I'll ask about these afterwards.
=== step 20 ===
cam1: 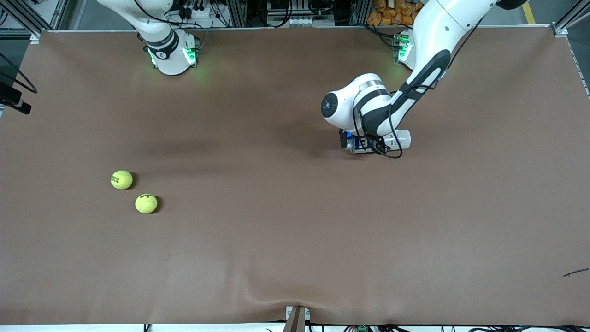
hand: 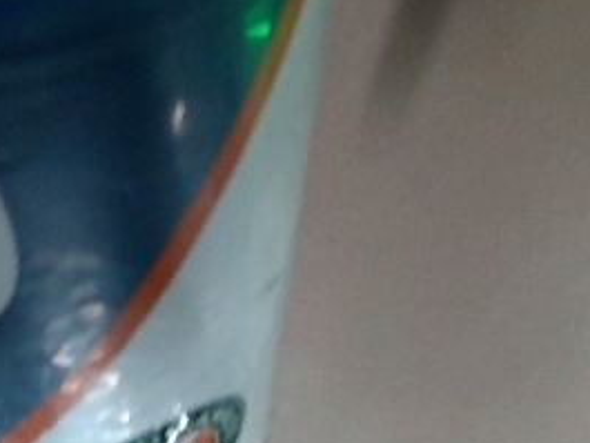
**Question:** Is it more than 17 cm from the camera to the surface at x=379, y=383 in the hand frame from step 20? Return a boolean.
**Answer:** true

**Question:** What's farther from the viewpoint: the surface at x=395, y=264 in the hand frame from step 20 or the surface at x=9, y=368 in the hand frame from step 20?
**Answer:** The surface at x=395, y=264 in the hand frame from step 20 is further.

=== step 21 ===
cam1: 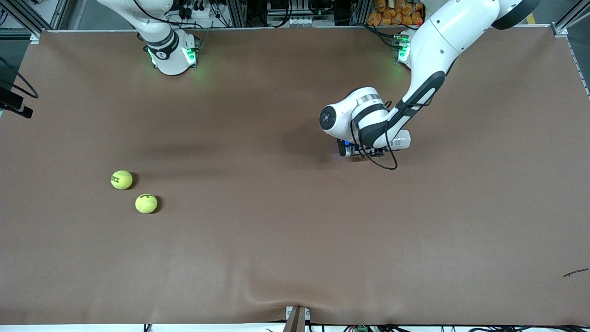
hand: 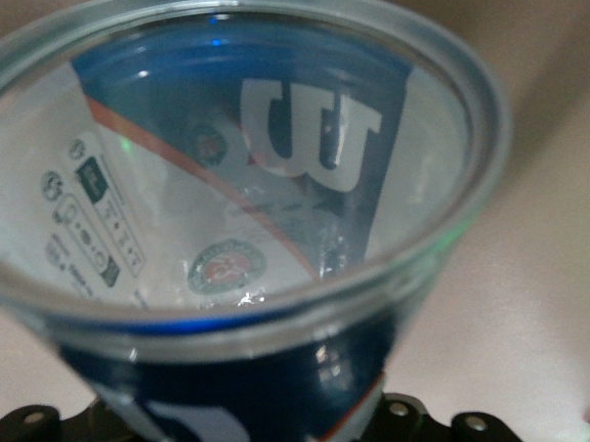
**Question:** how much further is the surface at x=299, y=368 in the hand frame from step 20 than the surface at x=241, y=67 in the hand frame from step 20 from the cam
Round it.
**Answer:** 11 cm.

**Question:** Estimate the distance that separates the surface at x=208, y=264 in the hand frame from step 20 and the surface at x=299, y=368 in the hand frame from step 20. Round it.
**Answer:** It's about 11 cm.

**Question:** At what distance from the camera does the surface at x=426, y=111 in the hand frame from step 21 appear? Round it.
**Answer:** Its depth is about 11 cm.

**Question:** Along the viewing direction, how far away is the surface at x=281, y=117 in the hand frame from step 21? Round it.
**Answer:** Around 12 cm.

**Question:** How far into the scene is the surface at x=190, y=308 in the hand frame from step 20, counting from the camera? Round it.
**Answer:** Close to 14 cm.

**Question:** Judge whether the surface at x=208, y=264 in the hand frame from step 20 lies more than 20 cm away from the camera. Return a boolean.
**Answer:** false

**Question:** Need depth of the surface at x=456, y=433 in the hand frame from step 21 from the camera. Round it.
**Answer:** Roughly 10 cm from the viewpoint.

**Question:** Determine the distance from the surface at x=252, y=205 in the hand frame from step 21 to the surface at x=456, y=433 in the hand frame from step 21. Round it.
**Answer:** ~9 cm

